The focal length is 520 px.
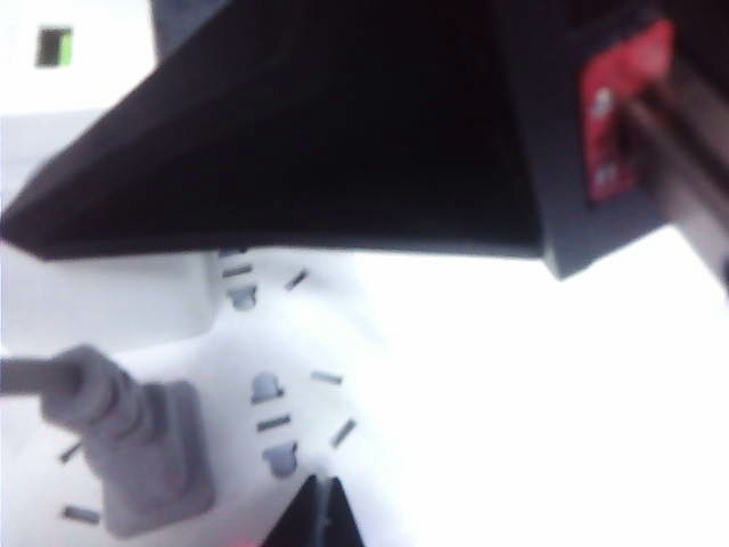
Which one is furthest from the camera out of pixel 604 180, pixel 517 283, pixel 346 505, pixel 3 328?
pixel 517 283

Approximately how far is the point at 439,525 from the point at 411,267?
6.1cm

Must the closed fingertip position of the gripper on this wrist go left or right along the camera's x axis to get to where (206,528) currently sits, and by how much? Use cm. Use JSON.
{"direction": "left", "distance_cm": 2.2}

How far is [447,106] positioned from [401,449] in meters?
0.076

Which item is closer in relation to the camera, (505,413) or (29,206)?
(29,206)

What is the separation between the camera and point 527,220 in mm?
66

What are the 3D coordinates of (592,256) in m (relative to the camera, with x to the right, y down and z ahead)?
(0.028, -0.002, 0.066)

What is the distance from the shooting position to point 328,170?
0.224 feet

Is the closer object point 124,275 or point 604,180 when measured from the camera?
point 604,180

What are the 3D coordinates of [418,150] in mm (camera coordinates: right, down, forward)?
(6, -16, 68)

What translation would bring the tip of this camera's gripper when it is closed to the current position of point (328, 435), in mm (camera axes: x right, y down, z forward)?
(0, -4, 16)

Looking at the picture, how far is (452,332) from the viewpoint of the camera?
0.128m

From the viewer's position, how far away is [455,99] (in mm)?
60

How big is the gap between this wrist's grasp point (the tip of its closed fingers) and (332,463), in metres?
0.013

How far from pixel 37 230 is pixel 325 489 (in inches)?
2.74

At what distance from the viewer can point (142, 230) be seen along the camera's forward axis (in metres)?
0.070

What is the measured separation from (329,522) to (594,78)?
74mm

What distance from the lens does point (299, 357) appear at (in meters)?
0.119

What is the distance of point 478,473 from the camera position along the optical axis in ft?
0.365

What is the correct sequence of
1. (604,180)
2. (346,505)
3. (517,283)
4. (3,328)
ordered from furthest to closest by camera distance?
1. (517,283)
2. (3,328)
3. (346,505)
4. (604,180)

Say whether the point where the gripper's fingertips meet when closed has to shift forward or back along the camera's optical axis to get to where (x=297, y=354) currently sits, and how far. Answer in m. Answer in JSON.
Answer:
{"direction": "forward", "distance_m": 0.024}

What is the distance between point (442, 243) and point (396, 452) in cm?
6.1

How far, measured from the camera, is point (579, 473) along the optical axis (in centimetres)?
11.5

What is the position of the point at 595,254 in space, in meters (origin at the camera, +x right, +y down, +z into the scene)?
(0.028, -0.003, 0.065)

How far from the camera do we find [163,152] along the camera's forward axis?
61mm
